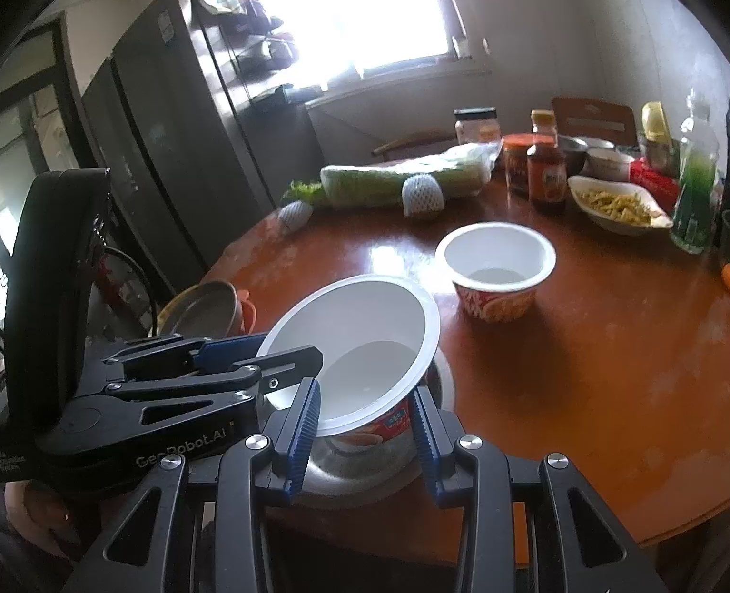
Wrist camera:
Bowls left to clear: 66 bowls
Input: Depth to the smaller bowl at (x=497, y=275), please.
Output: ~10.7 inches
Input: please estimate depth for the surface at (x=457, y=117)
Output: ~20.3 inches
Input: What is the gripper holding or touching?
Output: A tilted white-rimmed paper bowl
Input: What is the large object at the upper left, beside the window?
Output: It is a tall grey cabinet or refrigerator with a smooth front.
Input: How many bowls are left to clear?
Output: There are 66 bowls left to clear.
Input: Now find how far the tilted bowl at (x=356, y=351) is from the smaller bowl at (x=497, y=275).
Output: ~6.6 inches
Input: I want to know how far the tilted bowl at (x=356, y=351) is from the camera.
Output: ~7.7 inches
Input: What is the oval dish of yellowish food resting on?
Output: The oval dish of yellowish food is resting on the reddish-brown table.
